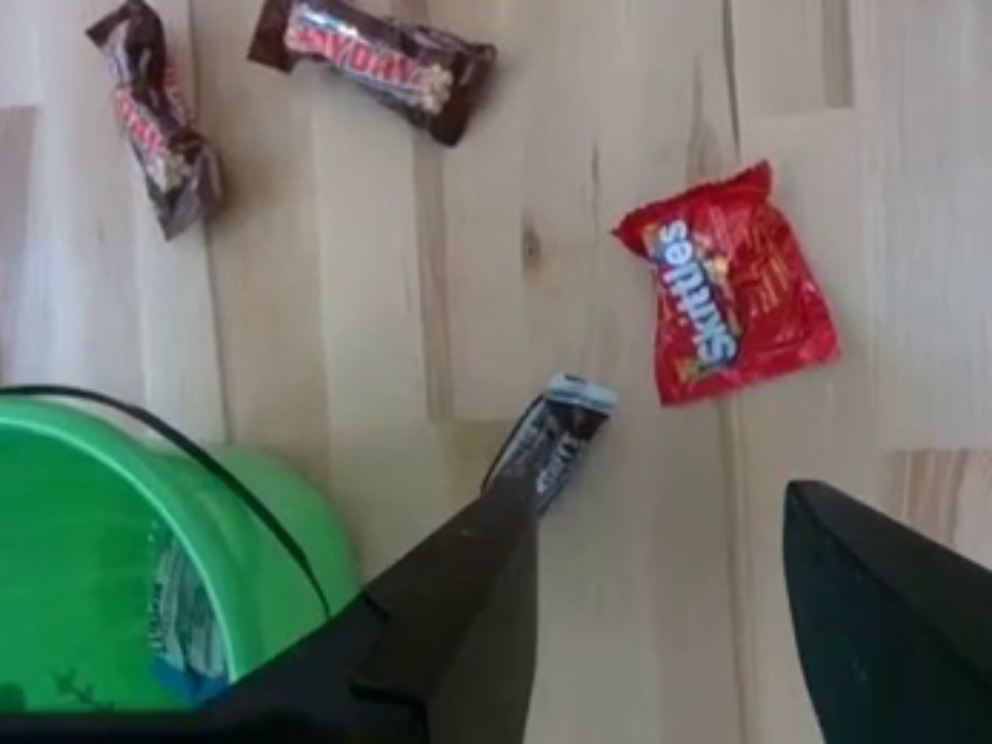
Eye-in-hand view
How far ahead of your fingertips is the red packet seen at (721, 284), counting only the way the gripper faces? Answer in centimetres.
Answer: 23.1
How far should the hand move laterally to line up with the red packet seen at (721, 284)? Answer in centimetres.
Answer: 4.1 right
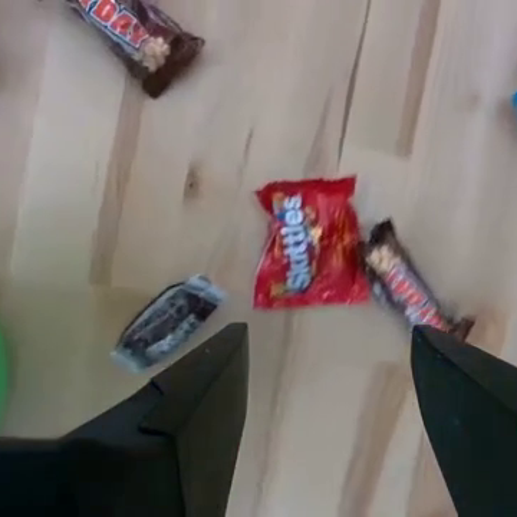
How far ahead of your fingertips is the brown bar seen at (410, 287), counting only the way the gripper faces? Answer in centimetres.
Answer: 14.9
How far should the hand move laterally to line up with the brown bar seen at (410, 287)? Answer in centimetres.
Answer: 5.8 right
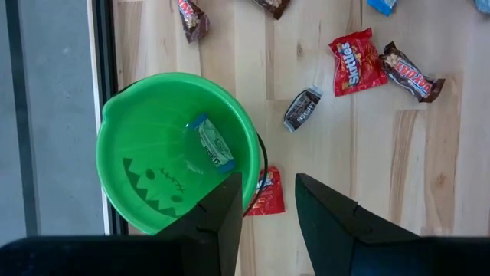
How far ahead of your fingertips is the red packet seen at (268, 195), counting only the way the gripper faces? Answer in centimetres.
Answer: 22.0
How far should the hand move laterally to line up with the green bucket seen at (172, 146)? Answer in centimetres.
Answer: 12.1 left
